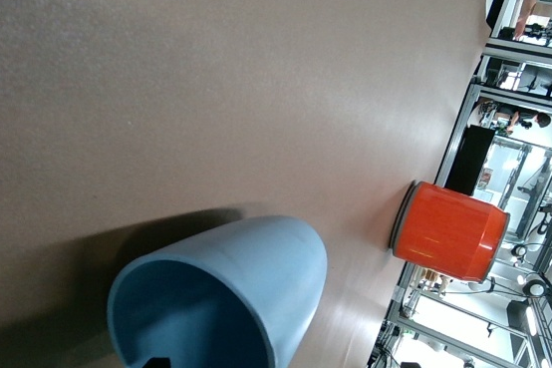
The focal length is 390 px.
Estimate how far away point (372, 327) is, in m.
1.113
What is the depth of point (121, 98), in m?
0.132
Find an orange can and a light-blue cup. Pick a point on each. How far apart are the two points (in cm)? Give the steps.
Orange can: at (447, 231), depth ≈ 76.5 cm
Light-blue cup: at (221, 302), depth ≈ 20.1 cm
Offset across the image ≈ 32.3 cm
Depth offset = 76.5 − 20.1 = 56.4 cm
Distance = √(offset across the image² + depth offset²) = √(32.3² + 56.4²) = 65.0 cm
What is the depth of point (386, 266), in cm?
92.3
